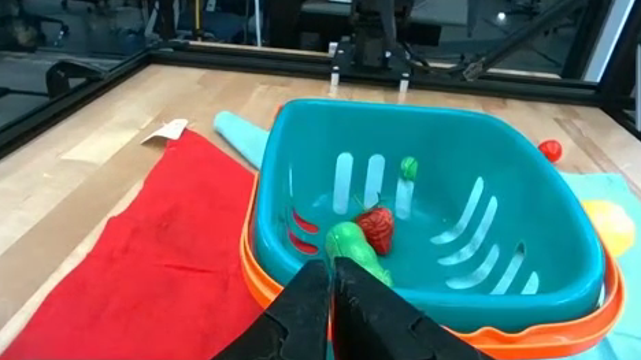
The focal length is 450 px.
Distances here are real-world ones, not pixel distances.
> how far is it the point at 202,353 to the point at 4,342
approximately 109 millimetres
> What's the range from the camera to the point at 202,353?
approximately 237 millimetres
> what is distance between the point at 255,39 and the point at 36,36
approximately 3300 millimetres
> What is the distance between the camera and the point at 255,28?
approximately 1015 millimetres
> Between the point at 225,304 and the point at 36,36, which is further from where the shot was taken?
the point at 36,36
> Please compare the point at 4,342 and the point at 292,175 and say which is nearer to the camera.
the point at 4,342
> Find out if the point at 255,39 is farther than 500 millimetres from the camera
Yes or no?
yes
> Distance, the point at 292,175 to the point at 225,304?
approximately 117 millimetres
